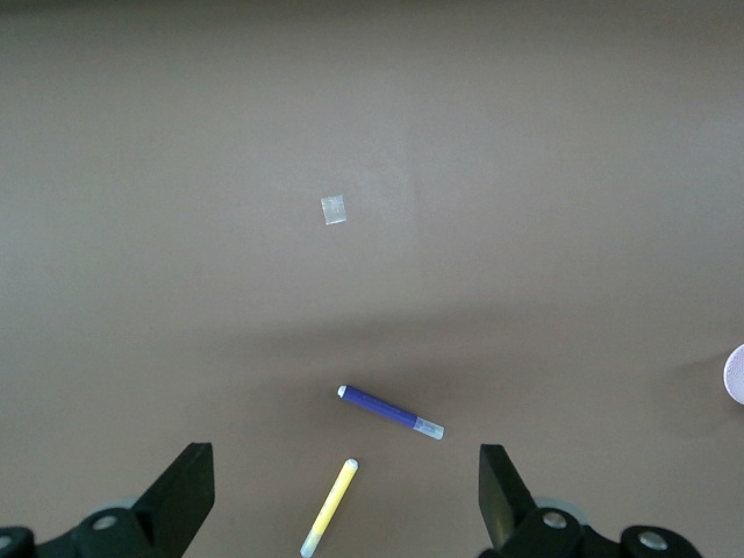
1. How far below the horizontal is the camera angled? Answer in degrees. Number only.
85
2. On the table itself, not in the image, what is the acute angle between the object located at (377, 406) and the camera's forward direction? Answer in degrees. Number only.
63
